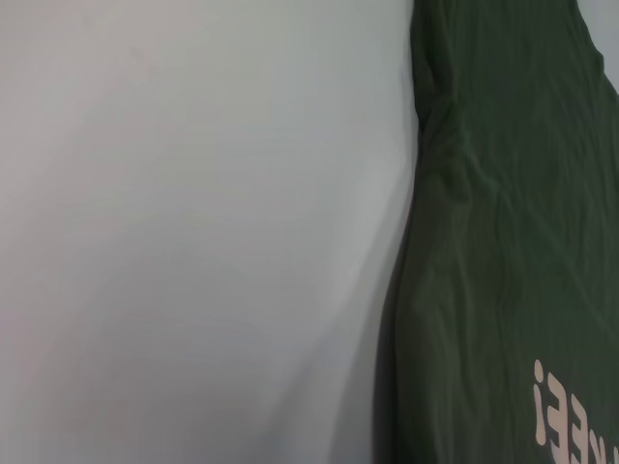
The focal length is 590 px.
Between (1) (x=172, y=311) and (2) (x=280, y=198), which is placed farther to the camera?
(2) (x=280, y=198)

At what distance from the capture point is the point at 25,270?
0.126m

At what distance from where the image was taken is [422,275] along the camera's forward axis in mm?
244

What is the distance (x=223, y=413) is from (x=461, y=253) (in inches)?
6.10

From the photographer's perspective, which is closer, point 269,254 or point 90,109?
point 90,109

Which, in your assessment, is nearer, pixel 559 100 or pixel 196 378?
pixel 196 378

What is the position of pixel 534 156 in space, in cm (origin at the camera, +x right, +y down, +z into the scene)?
(16.4, -5.7, 42.1)

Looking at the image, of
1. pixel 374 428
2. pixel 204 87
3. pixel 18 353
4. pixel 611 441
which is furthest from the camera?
pixel 611 441

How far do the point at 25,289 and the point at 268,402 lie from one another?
78mm

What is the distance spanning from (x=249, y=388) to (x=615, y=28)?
2.922 feet

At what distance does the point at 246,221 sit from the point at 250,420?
5.8cm

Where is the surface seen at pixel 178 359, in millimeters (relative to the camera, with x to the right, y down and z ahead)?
(-32, 32, 152)

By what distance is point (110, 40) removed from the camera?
0.508 feet

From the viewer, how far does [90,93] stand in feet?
0.482

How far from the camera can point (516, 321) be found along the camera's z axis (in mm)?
327

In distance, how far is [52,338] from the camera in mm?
127

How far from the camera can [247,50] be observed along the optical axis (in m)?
0.198

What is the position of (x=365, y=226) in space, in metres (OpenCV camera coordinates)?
(0.025, -0.004, 0.234)

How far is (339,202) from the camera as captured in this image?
224mm

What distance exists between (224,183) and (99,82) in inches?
1.79

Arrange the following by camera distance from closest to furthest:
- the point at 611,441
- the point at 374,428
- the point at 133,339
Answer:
the point at 133,339, the point at 374,428, the point at 611,441

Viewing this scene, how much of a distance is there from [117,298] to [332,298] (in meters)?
0.086

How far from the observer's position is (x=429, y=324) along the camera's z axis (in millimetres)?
239
